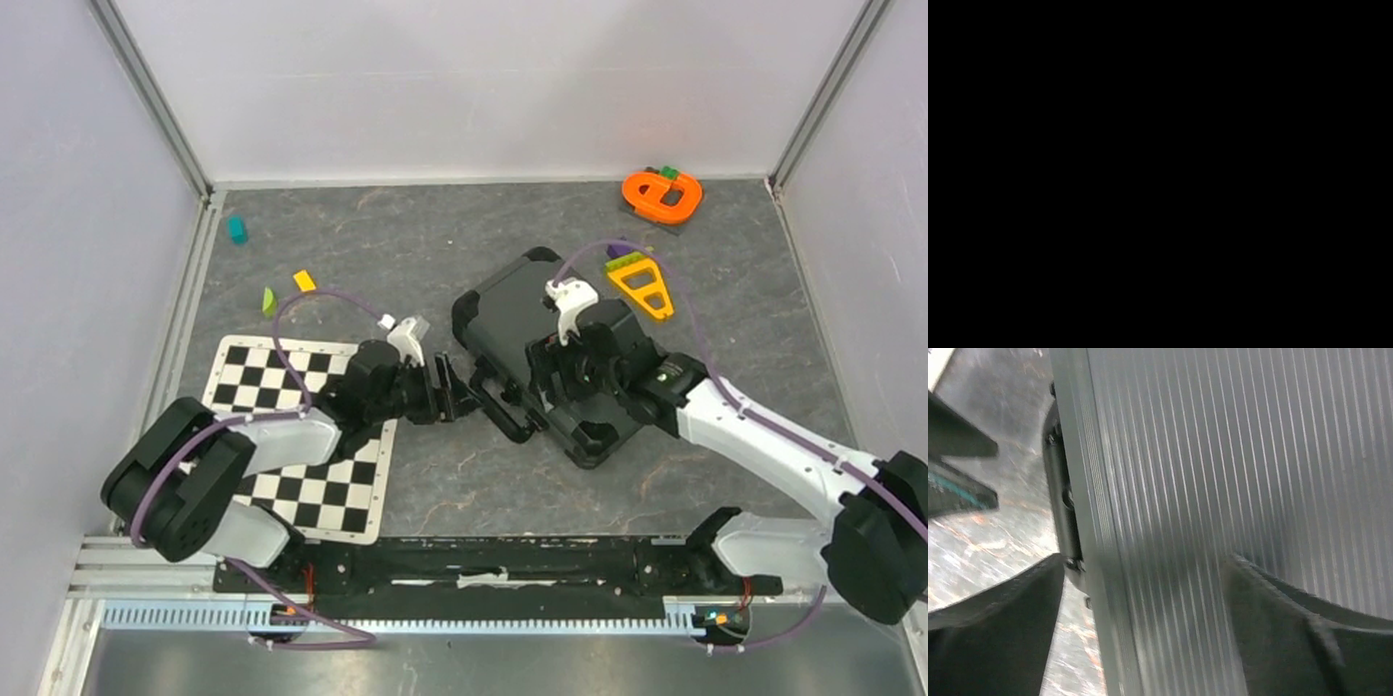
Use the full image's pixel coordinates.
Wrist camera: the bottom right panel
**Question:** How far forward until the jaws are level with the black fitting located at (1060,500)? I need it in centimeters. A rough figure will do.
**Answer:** 9

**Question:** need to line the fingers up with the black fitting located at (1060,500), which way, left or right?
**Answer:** left

